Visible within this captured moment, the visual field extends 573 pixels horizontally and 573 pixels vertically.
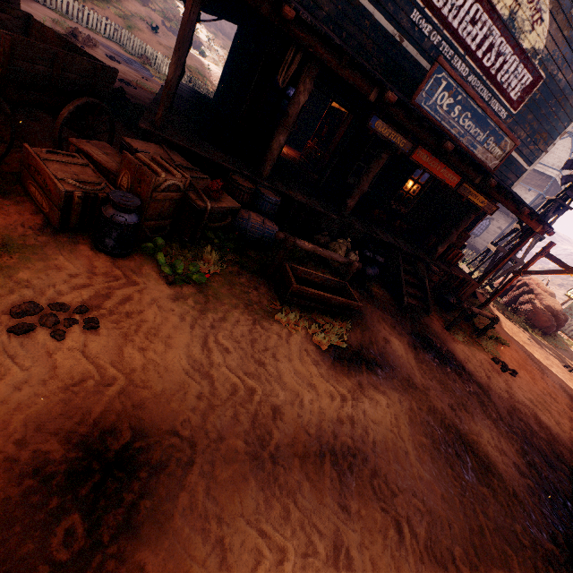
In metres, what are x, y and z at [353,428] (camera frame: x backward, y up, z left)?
(-3.56, -1.76, -0.83)

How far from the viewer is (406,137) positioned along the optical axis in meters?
6.51

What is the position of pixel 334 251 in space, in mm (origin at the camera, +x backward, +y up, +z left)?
(-7105, 877, -1188)

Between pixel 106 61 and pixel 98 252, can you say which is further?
pixel 106 61

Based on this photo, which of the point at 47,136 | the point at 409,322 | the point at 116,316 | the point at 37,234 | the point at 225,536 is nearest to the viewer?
the point at 225,536

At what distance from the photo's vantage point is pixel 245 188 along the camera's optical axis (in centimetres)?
571

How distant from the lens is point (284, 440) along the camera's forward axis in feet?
9.68

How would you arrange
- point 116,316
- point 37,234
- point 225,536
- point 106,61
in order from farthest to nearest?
point 106,61, point 37,234, point 116,316, point 225,536

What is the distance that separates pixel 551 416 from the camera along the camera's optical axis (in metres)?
7.15

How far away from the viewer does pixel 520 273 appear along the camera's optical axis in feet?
30.6

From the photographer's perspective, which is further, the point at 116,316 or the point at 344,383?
the point at 344,383

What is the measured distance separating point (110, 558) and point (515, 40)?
12387mm

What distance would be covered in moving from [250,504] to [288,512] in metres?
0.36

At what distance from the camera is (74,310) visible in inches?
113

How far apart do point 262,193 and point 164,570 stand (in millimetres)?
5575

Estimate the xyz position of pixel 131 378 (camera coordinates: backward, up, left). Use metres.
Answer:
(-2.66, -0.85, 1.44)

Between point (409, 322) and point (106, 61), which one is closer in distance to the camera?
point (409, 322)

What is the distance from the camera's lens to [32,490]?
1.82m

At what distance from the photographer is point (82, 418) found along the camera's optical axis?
2.23 metres

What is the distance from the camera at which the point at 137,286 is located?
3541 millimetres

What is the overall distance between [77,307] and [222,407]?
5.87ft

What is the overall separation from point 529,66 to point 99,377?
12.4m

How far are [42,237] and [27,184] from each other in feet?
3.35
